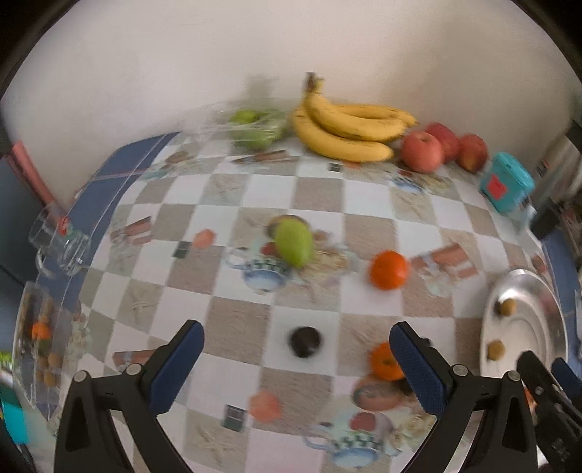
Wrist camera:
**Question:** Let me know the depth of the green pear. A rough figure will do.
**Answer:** 0.21 m

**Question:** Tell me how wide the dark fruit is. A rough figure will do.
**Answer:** 0.03 m

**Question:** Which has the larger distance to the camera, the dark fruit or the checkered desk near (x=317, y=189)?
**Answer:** the checkered desk

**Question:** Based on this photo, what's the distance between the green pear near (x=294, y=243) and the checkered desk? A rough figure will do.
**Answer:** 0.11 m

